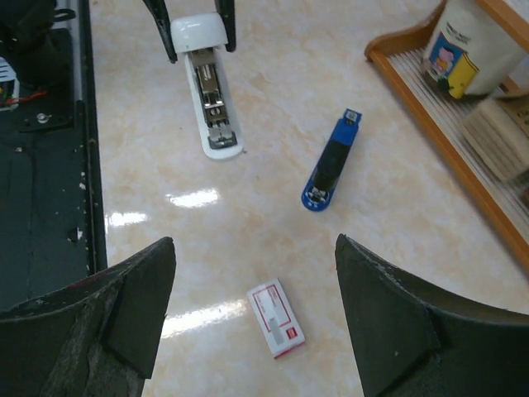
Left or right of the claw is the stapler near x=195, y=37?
left
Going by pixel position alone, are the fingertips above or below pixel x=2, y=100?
below
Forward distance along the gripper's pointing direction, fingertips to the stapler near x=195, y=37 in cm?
9.1
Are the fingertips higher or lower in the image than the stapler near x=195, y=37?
lower
